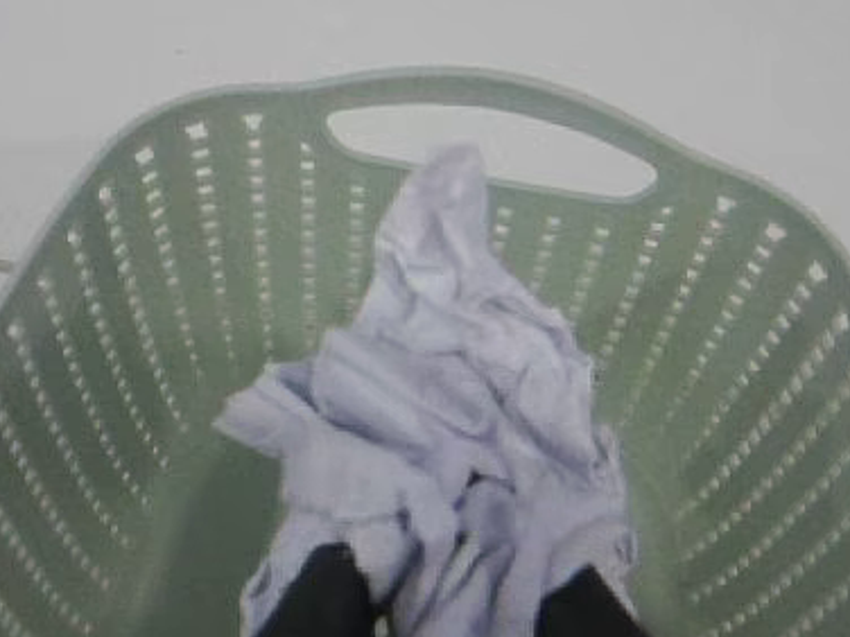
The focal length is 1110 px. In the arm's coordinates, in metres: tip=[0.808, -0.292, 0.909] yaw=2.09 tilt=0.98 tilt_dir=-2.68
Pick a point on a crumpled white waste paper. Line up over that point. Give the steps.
Crumpled white waste paper: pixel (444, 432)
Where the gripper would land: (437, 575)
Gap right in the image: about -0.001 m
Gap up in the image: about 0.011 m
Image right, in the arm's axes = (cos(yaw), sin(yaw)) = (cos(2.09), sin(2.09)) = (-0.496, 0.868)
Image up, in the arm's axes = (-sin(yaw), cos(yaw)) = (-0.868, -0.496)
Move = gap right * image right + gap up * image up = -0.001 * (-0.496, 0.868) + 0.011 * (-0.868, -0.496) = (-0.009, -0.006) m
Goal = tip + move = (0.808, -0.292) + (-0.009, -0.006) = (0.799, -0.298) m
Distance to move = sqrt((-0.009)^2 + (-0.006)^2) = 0.011 m
Lined up before the move (within 0.02 m)? 0.011 < 0.02, so yes
